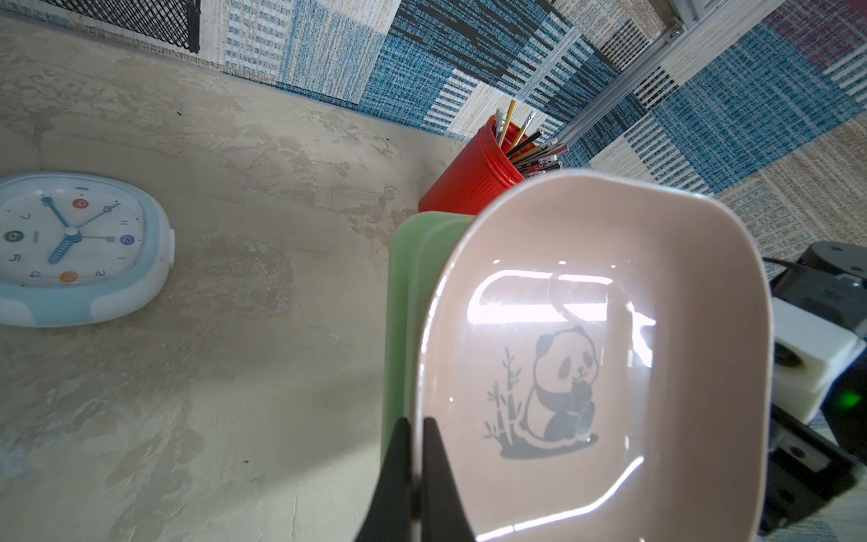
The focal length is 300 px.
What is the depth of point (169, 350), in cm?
22.2
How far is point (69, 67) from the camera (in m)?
0.278
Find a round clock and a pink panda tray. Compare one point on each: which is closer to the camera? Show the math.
Round clock: pixel (88, 235), depth ≈ 20.1 cm
Pink panda tray: pixel (594, 356), depth ≈ 14.3 cm
Compare the depths: 14.3 < 20.1
Answer: pink panda tray
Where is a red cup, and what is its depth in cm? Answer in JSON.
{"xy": [480, 175], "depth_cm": 36.9}
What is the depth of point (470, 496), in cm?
12.4
